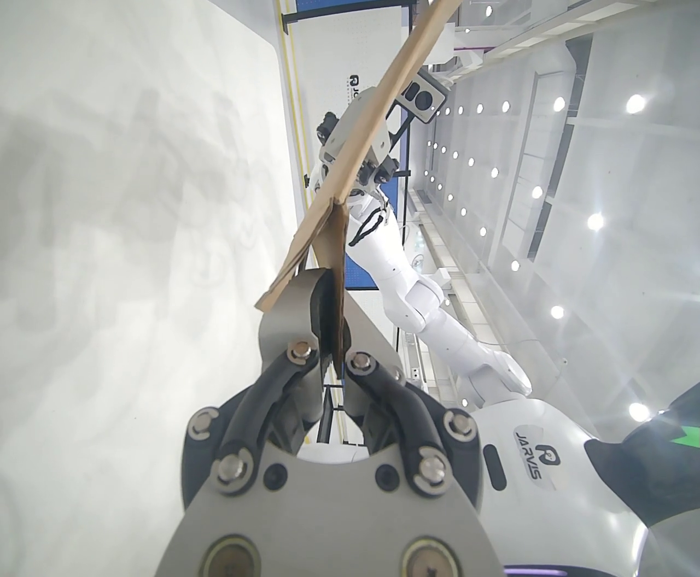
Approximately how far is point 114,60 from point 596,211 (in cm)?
492.3

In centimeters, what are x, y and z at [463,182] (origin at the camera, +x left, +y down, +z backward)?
(-310.4, -265.5, -620.1)

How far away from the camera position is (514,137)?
457.3 cm

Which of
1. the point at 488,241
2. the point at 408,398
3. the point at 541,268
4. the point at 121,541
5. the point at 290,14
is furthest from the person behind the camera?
the point at 488,241

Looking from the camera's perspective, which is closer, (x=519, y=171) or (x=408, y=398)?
(x=408, y=398)

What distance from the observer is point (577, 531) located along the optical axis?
0.978 feet

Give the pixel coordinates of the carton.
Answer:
(377, 105)

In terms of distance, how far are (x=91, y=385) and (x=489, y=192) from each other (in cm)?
654.2

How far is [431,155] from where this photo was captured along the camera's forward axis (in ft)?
21.785

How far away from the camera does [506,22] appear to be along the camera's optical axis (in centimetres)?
384.8

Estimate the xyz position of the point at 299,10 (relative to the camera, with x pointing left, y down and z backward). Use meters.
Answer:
(0.307, -2.513, -2.163)

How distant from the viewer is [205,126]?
305mm

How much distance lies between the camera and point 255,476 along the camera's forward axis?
57mm

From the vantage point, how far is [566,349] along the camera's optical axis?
3734mm

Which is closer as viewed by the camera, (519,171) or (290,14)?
(290,14)

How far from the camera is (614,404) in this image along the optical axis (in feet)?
9.836

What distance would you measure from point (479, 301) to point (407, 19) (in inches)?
192.28

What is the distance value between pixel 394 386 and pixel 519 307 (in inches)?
223.43
